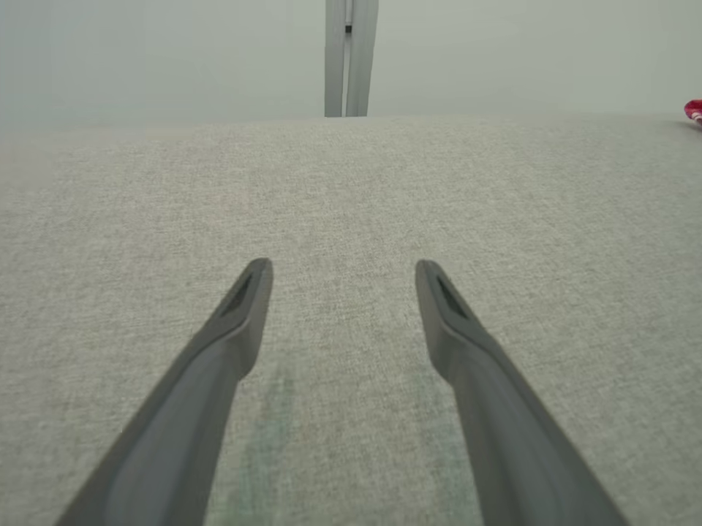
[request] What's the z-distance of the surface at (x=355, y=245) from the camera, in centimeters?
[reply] 17.9 cm
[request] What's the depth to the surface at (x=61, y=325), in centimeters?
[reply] 13.3 cm
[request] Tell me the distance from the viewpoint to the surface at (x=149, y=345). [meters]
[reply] 0.131 m
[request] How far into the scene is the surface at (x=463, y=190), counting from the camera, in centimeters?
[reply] 22.4 cm
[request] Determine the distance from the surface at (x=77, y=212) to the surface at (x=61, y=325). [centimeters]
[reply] 8.1 cm
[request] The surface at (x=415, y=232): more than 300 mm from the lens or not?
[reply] no
